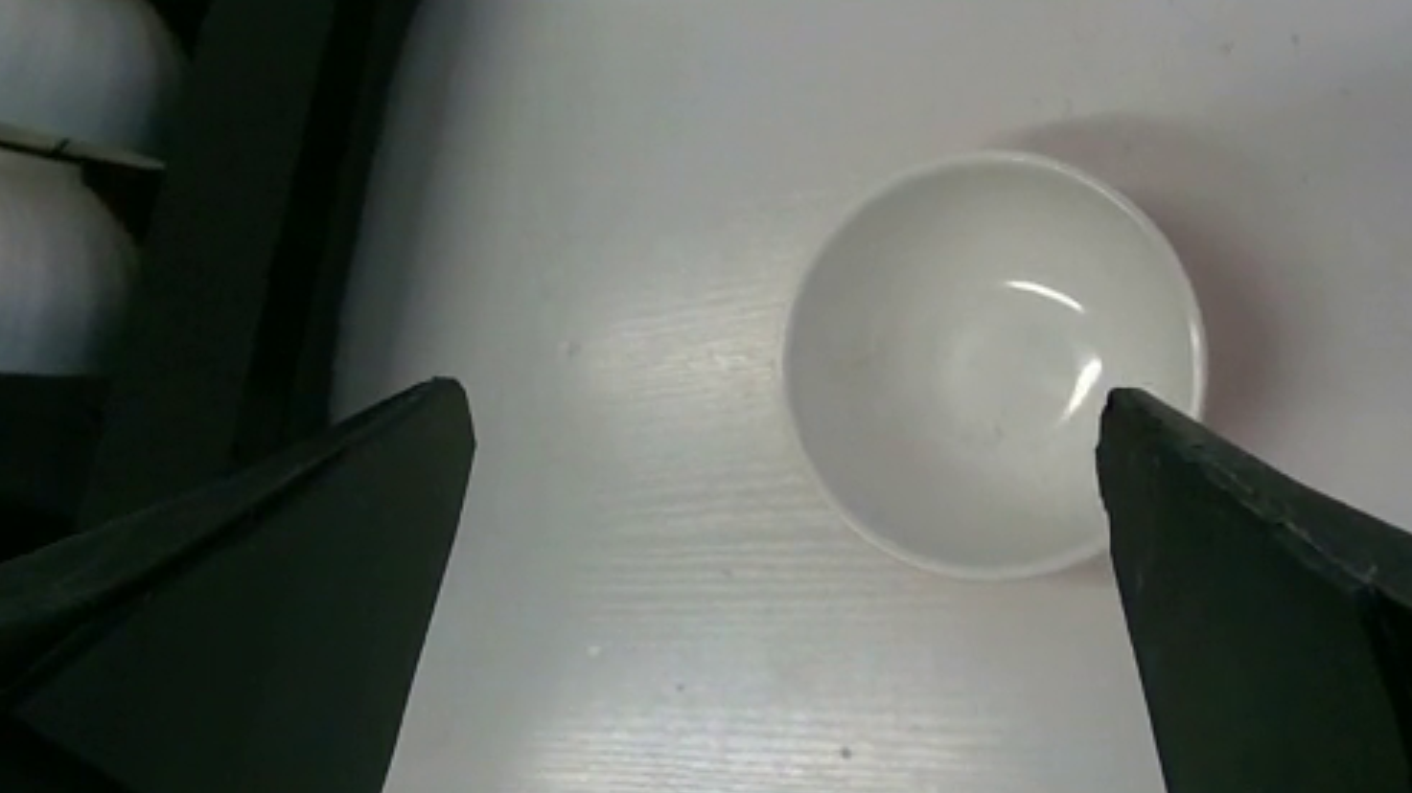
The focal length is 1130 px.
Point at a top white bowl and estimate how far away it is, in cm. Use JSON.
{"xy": [970, 320], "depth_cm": 36.3}
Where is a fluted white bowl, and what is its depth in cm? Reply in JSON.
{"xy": [4, 265], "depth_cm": 33.2}
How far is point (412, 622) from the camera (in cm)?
13.0
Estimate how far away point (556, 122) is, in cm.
42.4
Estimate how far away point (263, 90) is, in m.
0.369
